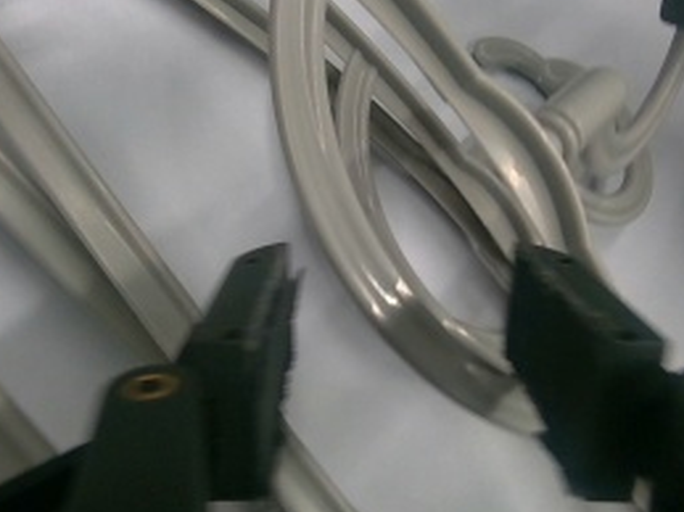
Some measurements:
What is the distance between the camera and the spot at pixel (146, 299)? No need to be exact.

That's 129 mm.

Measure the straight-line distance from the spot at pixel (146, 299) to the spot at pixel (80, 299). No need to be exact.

14 mm

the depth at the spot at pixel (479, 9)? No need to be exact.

Looks like 223 mm.

